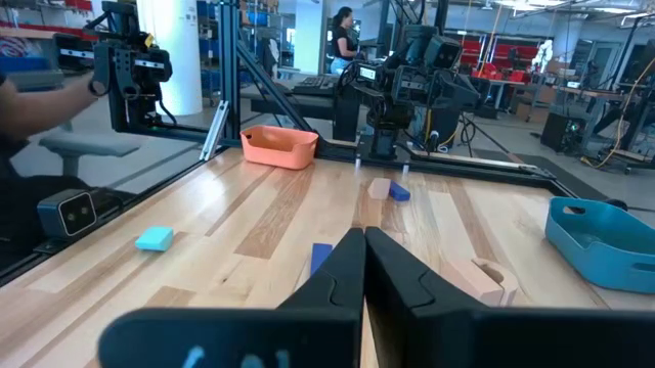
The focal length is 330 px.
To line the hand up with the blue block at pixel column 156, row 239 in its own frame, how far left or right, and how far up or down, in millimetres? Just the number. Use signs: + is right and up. -219, -145
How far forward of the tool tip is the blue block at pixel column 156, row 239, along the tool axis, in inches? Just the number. 9.9
